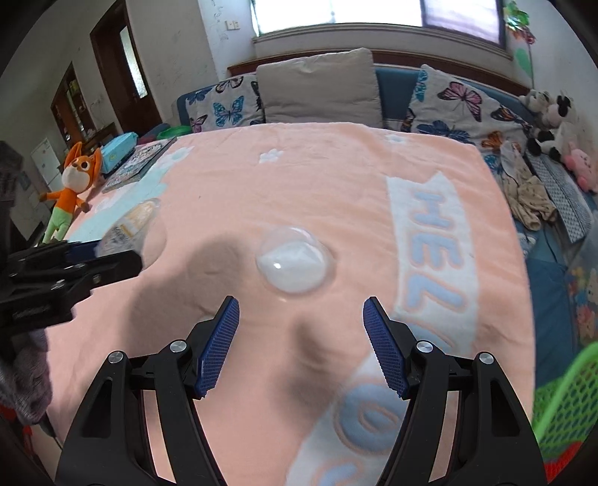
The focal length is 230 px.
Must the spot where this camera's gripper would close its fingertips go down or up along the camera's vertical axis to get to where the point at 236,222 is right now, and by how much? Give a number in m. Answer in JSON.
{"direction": "up", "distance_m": 0.058}

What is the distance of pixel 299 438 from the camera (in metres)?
0.108

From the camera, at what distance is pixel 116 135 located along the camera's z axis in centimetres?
182.8

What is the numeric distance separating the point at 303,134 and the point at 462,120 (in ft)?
2.578

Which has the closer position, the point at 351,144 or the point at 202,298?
the point at 202,298

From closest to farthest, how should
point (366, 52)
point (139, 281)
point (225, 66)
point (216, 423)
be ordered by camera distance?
1. point (216, 423)
2. point (139, 281)
3. point (366, 52)
4. point (225, 66)

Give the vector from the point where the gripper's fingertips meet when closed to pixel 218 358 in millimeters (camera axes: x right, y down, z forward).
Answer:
(-35, 12, -46)

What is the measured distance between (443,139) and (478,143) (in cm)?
63.2

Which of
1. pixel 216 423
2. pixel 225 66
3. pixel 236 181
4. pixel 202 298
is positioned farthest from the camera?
pixel 225 66

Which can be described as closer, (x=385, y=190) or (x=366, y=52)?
(x=385, y=190)

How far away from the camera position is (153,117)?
160.7cm

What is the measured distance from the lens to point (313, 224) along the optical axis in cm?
23.2

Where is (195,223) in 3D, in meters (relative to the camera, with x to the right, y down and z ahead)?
(-0.131, -0.022, 0.265)

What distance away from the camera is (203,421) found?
0.119 meters

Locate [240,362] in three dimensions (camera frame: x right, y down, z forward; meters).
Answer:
(-0.045, 0.090, 0.150)

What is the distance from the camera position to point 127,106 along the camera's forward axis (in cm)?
171.5

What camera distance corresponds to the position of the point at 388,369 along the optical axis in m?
0.078

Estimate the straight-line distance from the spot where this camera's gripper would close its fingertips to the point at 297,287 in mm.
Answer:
58

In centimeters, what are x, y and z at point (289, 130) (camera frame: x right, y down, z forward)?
(-2.1, -21.0, 40.2)

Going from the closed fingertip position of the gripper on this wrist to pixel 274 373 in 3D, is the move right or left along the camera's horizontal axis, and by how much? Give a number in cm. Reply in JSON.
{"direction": "left", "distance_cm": 2.0}

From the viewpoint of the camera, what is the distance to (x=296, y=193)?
0.269m

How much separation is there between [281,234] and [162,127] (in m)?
1.751

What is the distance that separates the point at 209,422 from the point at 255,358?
64mm

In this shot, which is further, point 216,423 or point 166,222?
point 166,222

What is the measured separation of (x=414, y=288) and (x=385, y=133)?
29.3 cm

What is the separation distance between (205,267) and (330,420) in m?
0.176

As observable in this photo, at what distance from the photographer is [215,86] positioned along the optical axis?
104.5 centimetres
